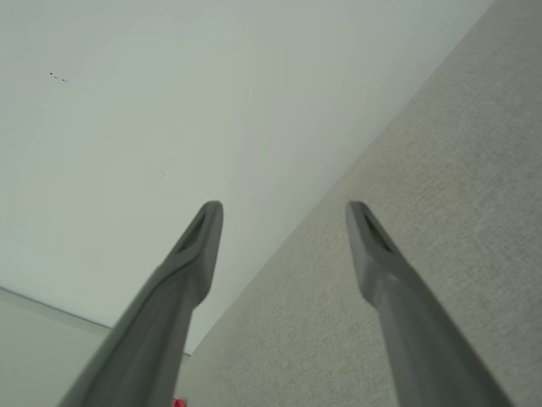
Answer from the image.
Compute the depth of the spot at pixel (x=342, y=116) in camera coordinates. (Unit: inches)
Somewhere near 23.8 inches.

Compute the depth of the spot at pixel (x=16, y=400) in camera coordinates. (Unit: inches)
Somewhere near 32.1 inches.

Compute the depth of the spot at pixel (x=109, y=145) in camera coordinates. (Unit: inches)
Somewhere near 26.9 inches.

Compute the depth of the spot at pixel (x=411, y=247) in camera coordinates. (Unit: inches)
Somewhere near 10.0 inches.

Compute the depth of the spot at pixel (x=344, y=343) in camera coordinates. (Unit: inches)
Somewhere near 10.7 inches.

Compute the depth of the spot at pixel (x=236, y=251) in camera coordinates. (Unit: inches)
Somewhere near 32.6 inches.

